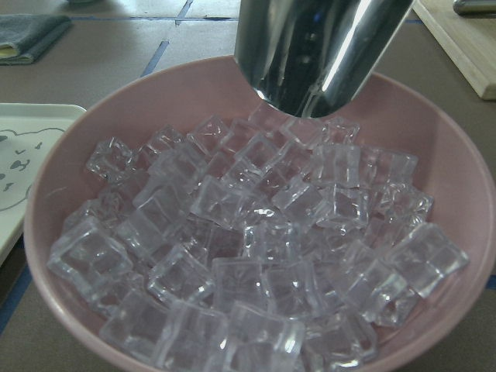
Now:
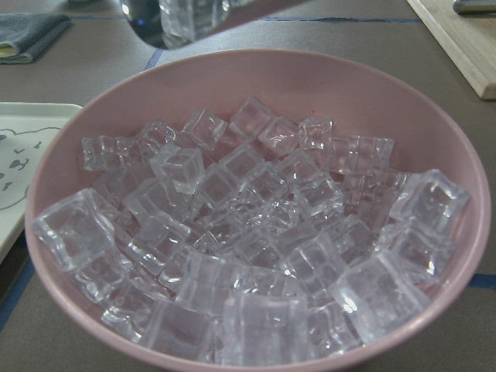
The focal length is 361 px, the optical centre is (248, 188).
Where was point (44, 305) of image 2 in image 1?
[46, 306]
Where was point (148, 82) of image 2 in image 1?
[149, 83]
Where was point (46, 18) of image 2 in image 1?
[47, 19]
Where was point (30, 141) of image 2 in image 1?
[31, 142]
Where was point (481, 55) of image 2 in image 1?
[481, 55]
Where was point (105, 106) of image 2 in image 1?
[107, 107]
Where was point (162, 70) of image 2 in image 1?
[163, 72]
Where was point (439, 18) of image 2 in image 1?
[439, 19]
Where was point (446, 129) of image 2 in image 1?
[447, 131]
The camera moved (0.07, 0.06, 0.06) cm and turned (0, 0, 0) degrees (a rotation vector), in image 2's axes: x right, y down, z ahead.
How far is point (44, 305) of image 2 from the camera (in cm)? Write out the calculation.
In image 1: (46, 306)
Lens distortion: small
With the camera's turn undone = (46, 306) rotated by (0, 0, 0) degrees = (46, 306)
Shift in x = 46 - 44 = 2 px, too small to triangulate
Depth by eye ≈ 22.1 cm
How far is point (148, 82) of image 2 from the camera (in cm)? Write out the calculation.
In image 1: (149, 83)
Lens distortion: small
With the camera's turn undone = (149, 83) rotated by (0, 0, 0) degrees = (149, 83)
Shift in x = 149 - 148 = 1 px, too small to triangulate
Depth by eye ≈ 22.4 cm
